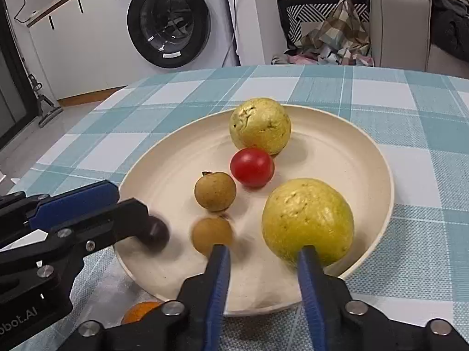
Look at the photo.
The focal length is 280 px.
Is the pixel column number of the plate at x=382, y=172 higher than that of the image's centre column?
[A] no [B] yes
B
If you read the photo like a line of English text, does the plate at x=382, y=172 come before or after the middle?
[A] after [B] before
A
